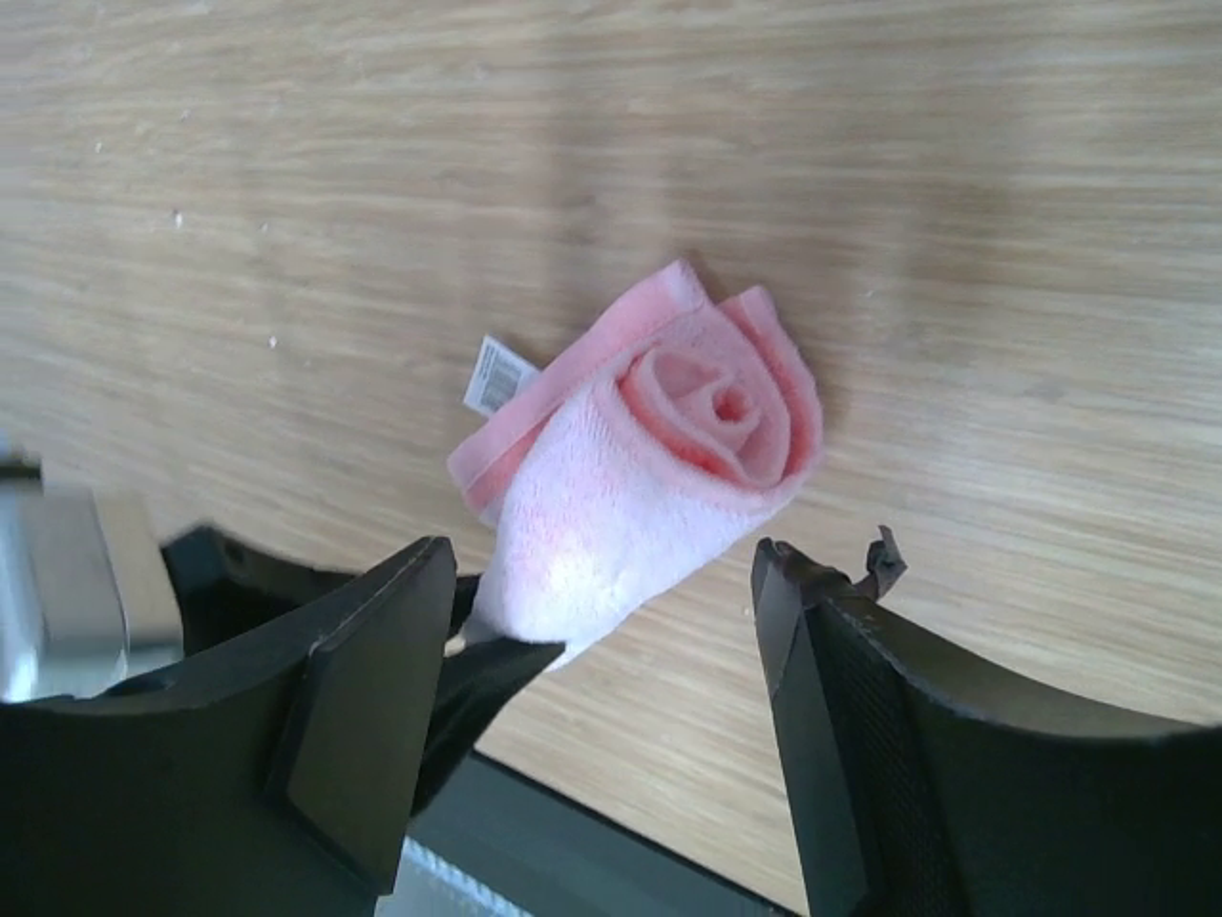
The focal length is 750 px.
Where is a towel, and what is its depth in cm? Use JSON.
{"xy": [663, 438], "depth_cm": 19.7}
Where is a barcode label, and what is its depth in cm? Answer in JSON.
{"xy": [503, 373], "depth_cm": 28.1}
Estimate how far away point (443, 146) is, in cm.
25.8
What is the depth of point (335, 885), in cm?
8.7
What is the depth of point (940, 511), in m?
0.216
